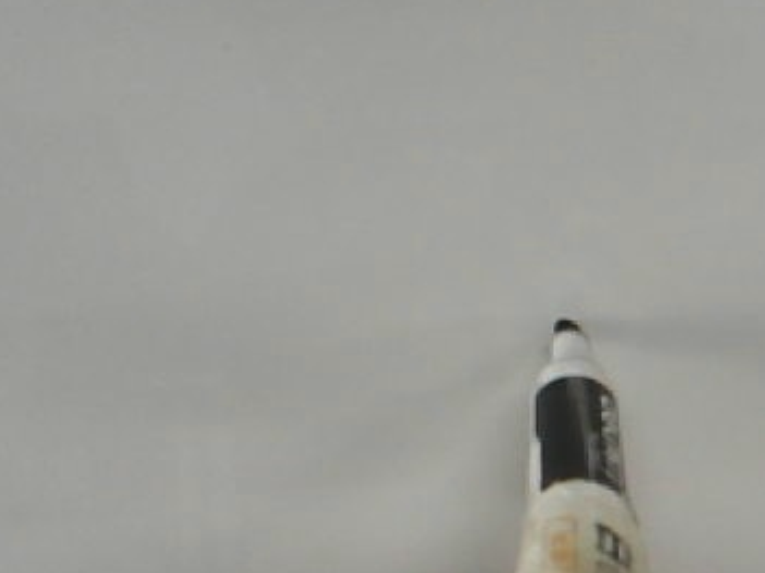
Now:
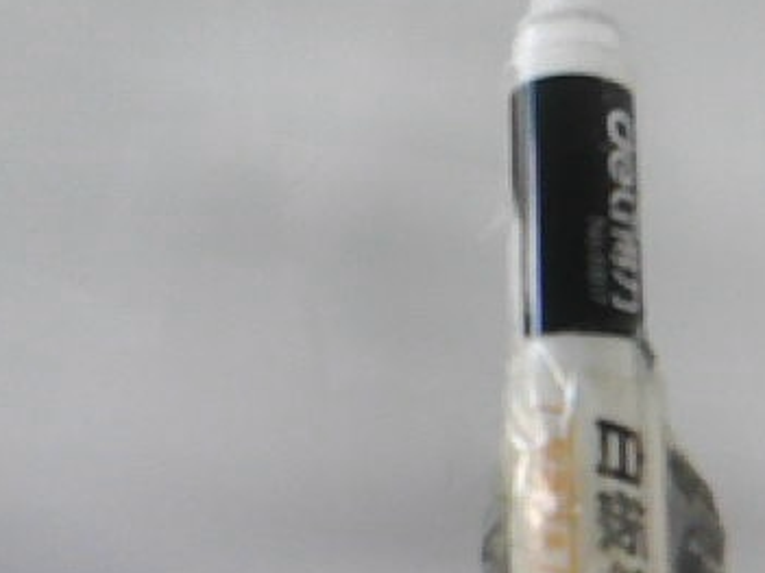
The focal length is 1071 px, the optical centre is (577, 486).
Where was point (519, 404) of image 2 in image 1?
moved
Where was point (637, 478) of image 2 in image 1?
moved
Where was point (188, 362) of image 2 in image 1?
out of view
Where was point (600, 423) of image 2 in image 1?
moved
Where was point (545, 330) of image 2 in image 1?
moved
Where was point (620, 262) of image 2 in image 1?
moved
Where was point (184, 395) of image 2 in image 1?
out of view
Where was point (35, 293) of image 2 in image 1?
out of view
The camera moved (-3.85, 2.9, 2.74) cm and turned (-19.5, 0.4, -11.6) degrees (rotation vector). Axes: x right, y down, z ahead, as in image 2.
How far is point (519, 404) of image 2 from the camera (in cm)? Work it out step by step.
In image 1: it moved, so can't triangulate
Depth: about 11.7 cm
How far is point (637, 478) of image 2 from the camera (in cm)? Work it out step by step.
In image 1: it moved, so can't triangulate
Depth: about 11.6 cm
